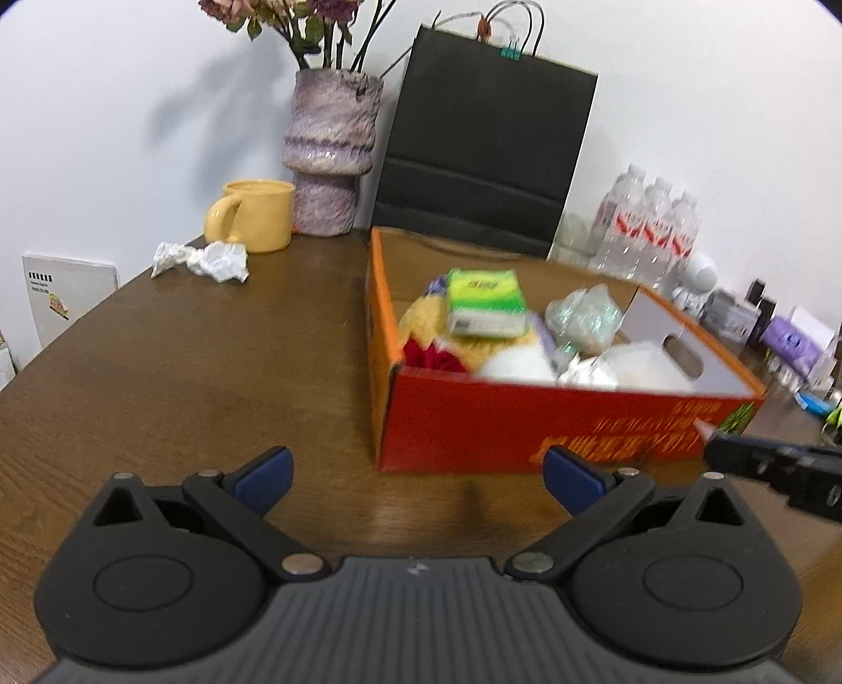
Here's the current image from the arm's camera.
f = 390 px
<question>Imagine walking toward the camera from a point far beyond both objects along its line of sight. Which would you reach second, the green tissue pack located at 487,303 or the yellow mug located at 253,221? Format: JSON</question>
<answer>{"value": "the green tissue pack"}</answer>
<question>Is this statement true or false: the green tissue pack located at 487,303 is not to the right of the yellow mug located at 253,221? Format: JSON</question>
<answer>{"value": "false"}</answer>
